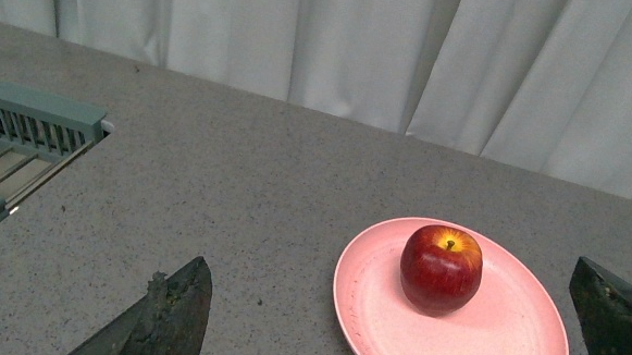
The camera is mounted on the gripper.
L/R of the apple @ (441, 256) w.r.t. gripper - Right.
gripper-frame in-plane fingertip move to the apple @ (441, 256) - Right 73 mm, down 173 mm.
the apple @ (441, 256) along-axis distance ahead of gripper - 224 mm.
